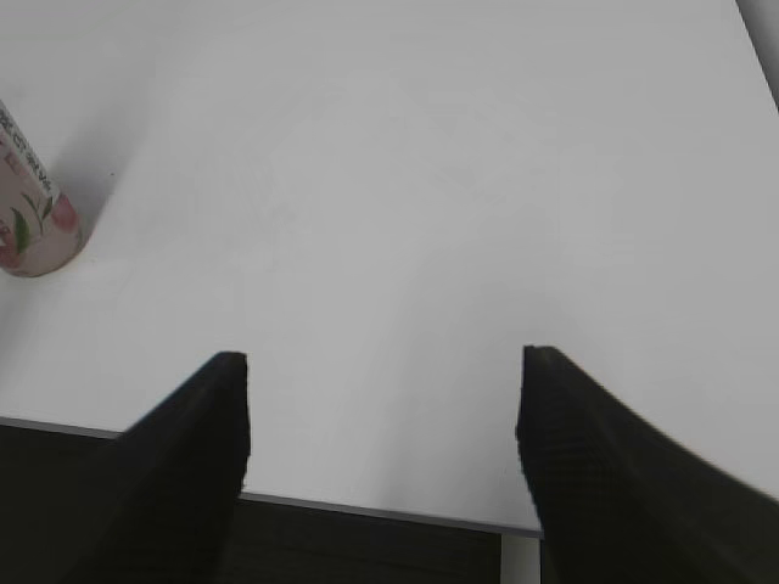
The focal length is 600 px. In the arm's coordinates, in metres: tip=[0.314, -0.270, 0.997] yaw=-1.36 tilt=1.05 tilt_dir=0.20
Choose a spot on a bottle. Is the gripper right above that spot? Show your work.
Bottle: at (41, 236)
Where the gripper would land: (365, 581)
Gap right in the picture ≈ -0.218 m
Gap up in the picture ≈ 0.205 m
Picture right, in the arm's axes = (cos(yaw), sin(yaw)) = (cos(-1.36), sin(-1.36)) = (0.209, -0.978)
Picture up, in the arm's axes = (-sin(yaw), cos(yaw)) = (0.978, 0.209)
Move = gap right × picture right + gap up × picture up = -0.218 × (0.209, -0.978) + 0.205 × (0.978, 0.209) = (0.155, 0.256) m
Goal = tip + move = (0.314, -0.270) + (0.155, 0.256) = (0.469, -0.014) m
Length of the move = √(0.155² + 0.256²) = 0.299 m
Lined up (within 0.02 m)? 0.299 ≥ 0.02, so no
